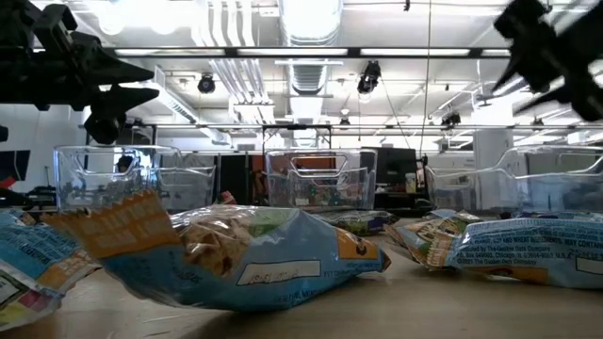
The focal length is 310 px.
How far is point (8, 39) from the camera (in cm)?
37.8
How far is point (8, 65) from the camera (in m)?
0.37
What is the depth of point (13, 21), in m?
0.38
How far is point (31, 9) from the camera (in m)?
0.40
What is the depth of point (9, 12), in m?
0.38
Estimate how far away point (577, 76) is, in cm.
35.5
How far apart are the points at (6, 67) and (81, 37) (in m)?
0.10
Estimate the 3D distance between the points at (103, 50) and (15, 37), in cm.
9.3
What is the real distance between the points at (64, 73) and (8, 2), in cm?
11.6
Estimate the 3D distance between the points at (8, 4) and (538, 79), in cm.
71.2
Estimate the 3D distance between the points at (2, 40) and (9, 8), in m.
0.04
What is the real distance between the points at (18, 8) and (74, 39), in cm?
6.3
